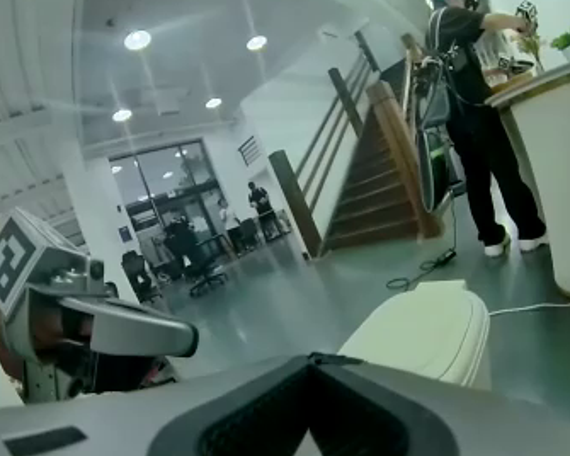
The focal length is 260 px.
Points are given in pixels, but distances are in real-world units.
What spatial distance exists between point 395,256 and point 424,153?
0.928 m

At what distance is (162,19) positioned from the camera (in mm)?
3887

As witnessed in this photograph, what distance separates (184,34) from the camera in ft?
14.044

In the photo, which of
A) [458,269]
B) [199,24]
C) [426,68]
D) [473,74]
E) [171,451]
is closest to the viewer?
[171,451]

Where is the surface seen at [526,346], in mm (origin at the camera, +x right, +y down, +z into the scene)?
(754, 377, 566)

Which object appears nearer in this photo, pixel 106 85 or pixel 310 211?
pixel 310 211

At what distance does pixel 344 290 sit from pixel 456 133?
48.15 inches

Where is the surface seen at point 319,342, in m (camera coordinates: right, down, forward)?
(0.174, 0.611, 1.286)

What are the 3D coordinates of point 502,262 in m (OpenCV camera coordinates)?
(1.098, 0.177, 1.037)

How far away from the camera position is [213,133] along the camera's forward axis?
5815 millimetres

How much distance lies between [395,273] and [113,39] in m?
6.150

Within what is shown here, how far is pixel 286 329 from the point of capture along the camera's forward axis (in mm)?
1624

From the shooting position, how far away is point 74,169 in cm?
252.6

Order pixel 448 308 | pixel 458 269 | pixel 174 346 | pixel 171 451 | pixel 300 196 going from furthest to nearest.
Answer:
pixel 300 196 > pixel 458 269 > pixel 448 308 > pixel 174 346 > pixel 171 451

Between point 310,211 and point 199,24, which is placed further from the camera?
point 199,24

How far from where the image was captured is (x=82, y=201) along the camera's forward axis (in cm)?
257.9

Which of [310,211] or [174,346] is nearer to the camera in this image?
[174,346]

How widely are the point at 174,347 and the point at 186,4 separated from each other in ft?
18.891

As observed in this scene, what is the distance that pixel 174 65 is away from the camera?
189.21 inches

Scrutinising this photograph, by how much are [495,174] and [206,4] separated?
17.718ft

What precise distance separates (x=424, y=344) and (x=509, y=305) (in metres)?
0.805

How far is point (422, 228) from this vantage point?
1846 mm

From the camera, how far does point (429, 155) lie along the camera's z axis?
112.5 cm
